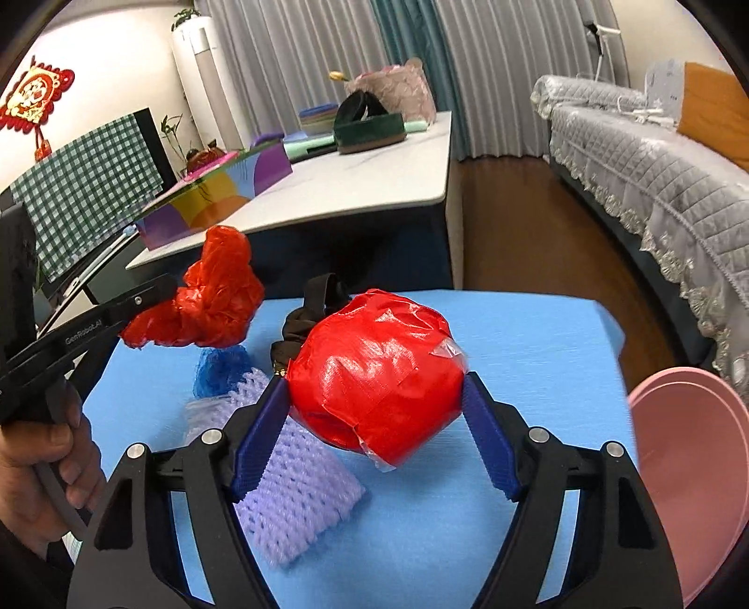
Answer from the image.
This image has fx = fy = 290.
### From this vantage point, how far off is the red ball?
10.8 cm or so.

### From this vantage point, how far off is the blue mat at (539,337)?
20.6 cm or so.

### width check, the red ball vs 6 cm: is it wider
yes

### Can you measure the red ball at (375,370) to the blue mat?
Roughly 16.6 cm.

